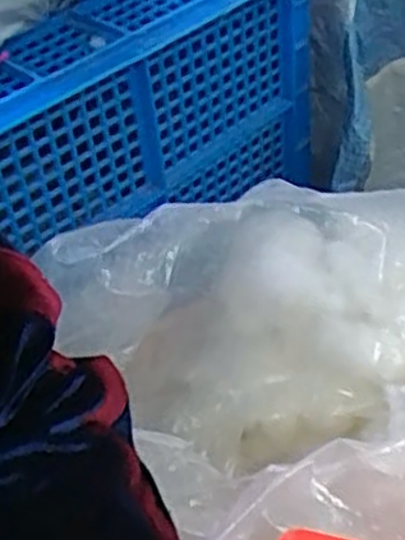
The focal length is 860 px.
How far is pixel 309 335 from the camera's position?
28.20 inches

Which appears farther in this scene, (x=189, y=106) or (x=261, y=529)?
(x=189, y=106)

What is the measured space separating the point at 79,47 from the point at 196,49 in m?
0.103

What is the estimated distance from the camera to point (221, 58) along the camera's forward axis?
761 mm

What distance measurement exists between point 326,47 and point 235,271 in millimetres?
278

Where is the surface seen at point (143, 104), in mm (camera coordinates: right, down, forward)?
(-49, -139, 713)

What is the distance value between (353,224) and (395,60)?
12.10 inches

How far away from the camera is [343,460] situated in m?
0.586

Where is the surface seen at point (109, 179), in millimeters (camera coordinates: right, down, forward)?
(-79, -77, 731)

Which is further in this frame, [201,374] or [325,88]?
[325,88]

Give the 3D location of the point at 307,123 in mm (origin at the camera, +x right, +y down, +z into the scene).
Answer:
(114, -160, 924)

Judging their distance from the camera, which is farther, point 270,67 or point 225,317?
point 270,67

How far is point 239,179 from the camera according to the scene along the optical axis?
871 millimetres

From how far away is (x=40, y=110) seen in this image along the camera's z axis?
25.55 inches

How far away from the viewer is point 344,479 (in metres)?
0.588

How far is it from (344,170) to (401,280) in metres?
0.219

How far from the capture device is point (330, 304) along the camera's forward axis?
2.316 feet

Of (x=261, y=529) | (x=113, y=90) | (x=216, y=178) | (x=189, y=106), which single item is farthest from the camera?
(x=216, y=178)

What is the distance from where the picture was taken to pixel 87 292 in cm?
63.1

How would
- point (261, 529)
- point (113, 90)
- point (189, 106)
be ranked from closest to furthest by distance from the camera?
1. point (261, 529)
2. point (113, 90)
3. point (189, 106)

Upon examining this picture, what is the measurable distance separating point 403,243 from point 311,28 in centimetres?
26.8

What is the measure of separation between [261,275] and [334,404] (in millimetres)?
118

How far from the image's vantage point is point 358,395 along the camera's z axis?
70.0 cm
